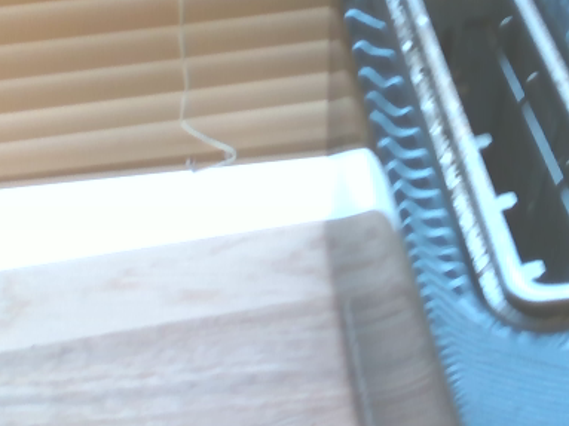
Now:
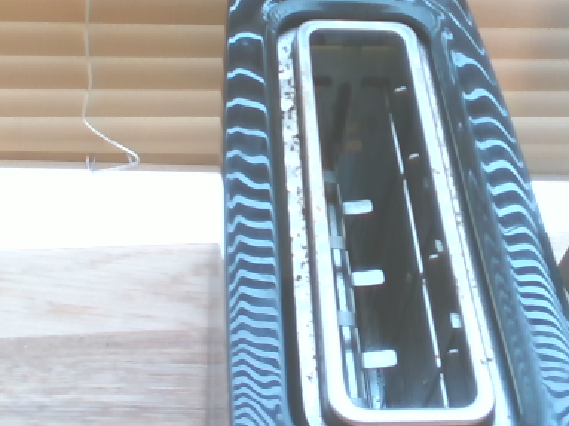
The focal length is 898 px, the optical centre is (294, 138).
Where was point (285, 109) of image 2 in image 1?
[406, 49]
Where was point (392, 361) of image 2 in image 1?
[541, 270]
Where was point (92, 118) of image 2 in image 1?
[190, 118]
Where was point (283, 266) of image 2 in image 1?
[440, 179]
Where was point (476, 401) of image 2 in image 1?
out of view
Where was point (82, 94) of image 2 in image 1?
[179, 96]
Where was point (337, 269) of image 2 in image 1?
[486, 178]
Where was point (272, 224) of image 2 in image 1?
[421, 146]
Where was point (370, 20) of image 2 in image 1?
out of view
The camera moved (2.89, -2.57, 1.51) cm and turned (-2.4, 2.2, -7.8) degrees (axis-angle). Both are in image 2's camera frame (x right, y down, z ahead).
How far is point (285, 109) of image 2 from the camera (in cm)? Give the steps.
Match in image 1: (406, 49)
Lens distortion: small
Without the rotation = (406, 49) rotated by (2.4, -2.2, 7.8) degrees = (385, 25)
Shift in x = 385 − 285 = 100 px
Pixels from centre = 385 − 294 = 91 px
Depth = (focal length × move right − pixels from centre × move ahead) / shift = (898 × 2.89 − 91 × 1.51) / 100 = (2595.22 − 137.41) / 100 = 2457.81 / 100 = 24.6 cm
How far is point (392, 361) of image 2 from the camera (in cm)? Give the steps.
Match in image 1: (541, 270)
Lens distortion: small
Without the rotation = (541, 270) rotated by (2.4, -2.2, 7.8) degrees = (486, 260)
Shift in y = 260 − 361 = -101 px
Pixels from centre = 260 − 138 = 122 px
Depth = (focal length × move down − pixels from centre × move ahead) / shift = (898 × (-2.57) − 122 × 1.51) / (-101) = (-2307.86 − 184.22) / (-101) = -2492.08 / (-101) = 24.7 cm
